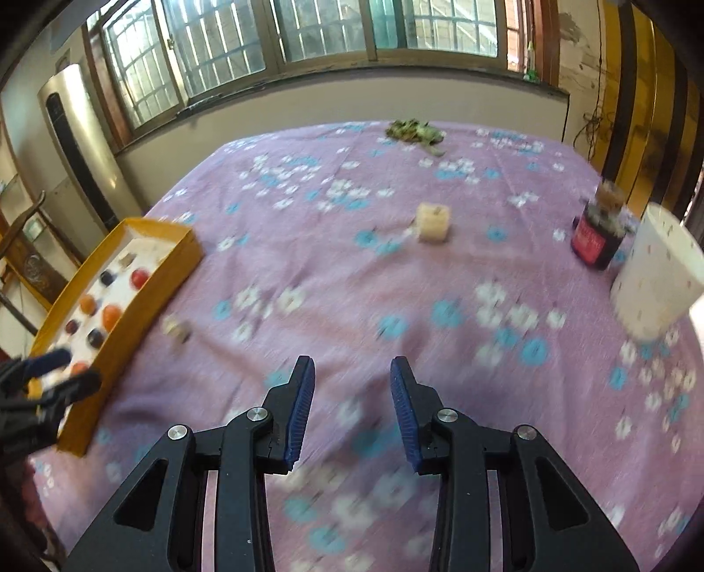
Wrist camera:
> For the spot at pixel column 328, row 485 and the spot at pixel column 444, row 365, which is farther from the camera? Answer in a sentence.
The spot at pixel column 444, row 365 sits farther back.
> For the spot at pixel column 515, row 328 and the spot at pixel column 488, row 265, which is farther from the camera? Answer in a sentence.
The spot at pixel column 488, row 265 sits farther back.
> For the spot at pixel column 518, row 382 and the spot at pixel column 342, row 307, which is farther from the camera? Answer in a sentence.
The spot at pixel column 342, row 307 sits farther back.
> For this image, determine the depth of the spot at pixel column 272, row 317. Tell me briefly.
Around 8.6 inches.
> Not the pixel distance, the real one: how far is the spot at pixel column 515, row 328 from the spot at pixel column 518, row 382? Tell me briefly.
Around 1.8 inches, point to point.
